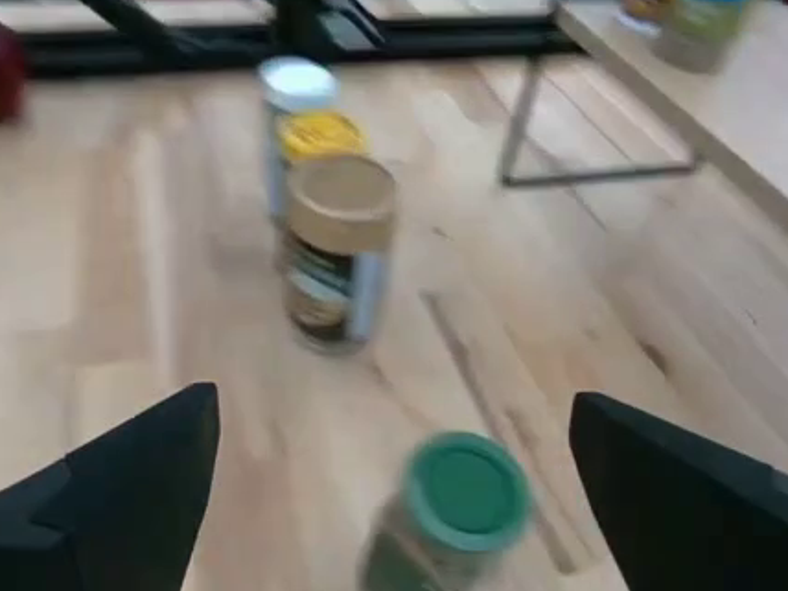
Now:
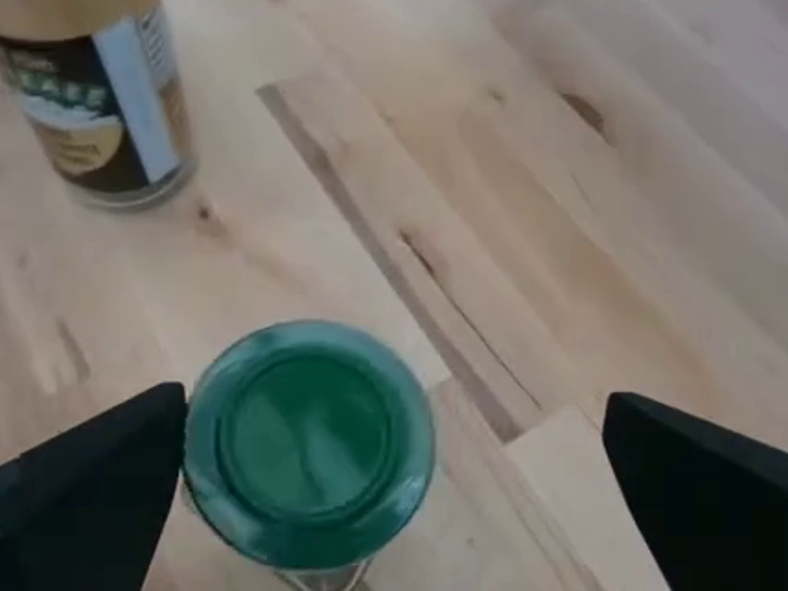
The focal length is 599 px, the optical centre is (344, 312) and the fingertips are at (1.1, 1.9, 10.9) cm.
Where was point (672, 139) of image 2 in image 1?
[721, 391]
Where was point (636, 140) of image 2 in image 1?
[691, 386]
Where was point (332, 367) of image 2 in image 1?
[483, 461]
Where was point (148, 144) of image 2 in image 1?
[361, 318]
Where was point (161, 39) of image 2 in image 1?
[387, 263]
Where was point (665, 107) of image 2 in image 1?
[719, 368]
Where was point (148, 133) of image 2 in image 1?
[363, 312]
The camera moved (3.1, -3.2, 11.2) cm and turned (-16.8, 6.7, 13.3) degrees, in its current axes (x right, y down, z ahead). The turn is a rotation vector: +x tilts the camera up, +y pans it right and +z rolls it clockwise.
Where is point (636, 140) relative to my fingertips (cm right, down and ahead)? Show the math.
Match in image 1: (691, 386)
Lens distortion: small, but there's too little parallax to triangulate reliably
Estimated depth ≈ 28.6 cm
Right of the camera = (x - centre x) × depth / focal length = (636 - 344) × 28.6 / 599 = 13.9 cm
Down from the camera = (y - centre y) × depth / focal length = (140 - 312) × 28.6 / 599 = -8.2 cm
Offset = (right, down, depth) - fingertips = (13.9, -8.2, 28.6) - (1.1, 1.9, 10.9) = (12.8, -10.1, 17.7) cm
Between the fingers? no
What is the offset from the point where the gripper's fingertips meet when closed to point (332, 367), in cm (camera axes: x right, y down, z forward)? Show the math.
Match in image 1: (483, 461)
Lens distortion: small
Without the rotation = (483, 461) rotated by (16.8, -6.7, -13.3) degrees = (418, 256)
Shift in y = 256 - 367 = -111 px
Pixels from centre = 256 - 312 = -56 px
Depth = (focal length × move down - pixels from centre × move ahead) / shift = (599 × (-3.2) - (-56) × 11.2) / (-111) = (-1916.8 - (-627.2)) / (-111) = -1289.6 / (-111) = 11.6 cm
Right of the camera = (x - centre x) × depth / focal length = (332 - 344) × 11.6 / 599 = -0.2 cm
Down from the camera = (y - centre y) × depth / focal length = (367 - 312) × 11.6 / 599 = 1.1 cm
Offset = (right, down, depth) - fingertips = (-0.2, 1.1, 11.6) - (1.1, 1.9, 10.9) = (-1.3, -0.8, 0.7) cm
Between the fingers? maybe
